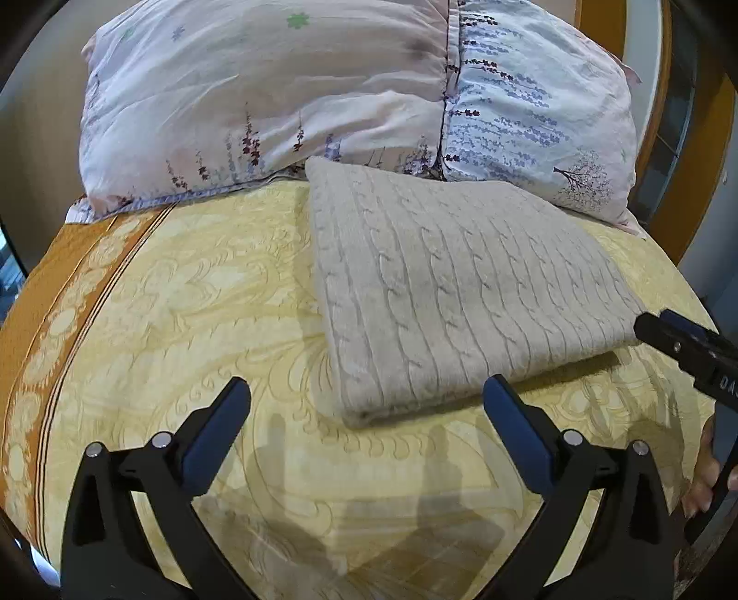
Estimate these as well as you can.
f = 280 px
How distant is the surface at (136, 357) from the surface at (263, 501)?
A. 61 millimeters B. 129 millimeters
B. 129 millimeters
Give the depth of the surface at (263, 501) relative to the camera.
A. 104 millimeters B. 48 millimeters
A. 104 millimeters
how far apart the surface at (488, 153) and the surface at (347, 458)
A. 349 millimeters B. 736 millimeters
A. 349 millimeters
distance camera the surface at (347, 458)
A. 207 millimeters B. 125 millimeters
B. 125 millimeters
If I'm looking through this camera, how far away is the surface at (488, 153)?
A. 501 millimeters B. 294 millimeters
B. 294 millimeters
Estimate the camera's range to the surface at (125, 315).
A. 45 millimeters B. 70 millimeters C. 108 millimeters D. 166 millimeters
D. 166 millimeters
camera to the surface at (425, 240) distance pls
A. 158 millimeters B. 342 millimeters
A. 158 millimeters
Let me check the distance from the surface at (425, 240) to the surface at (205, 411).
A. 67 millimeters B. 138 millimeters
B. 138 millimeters
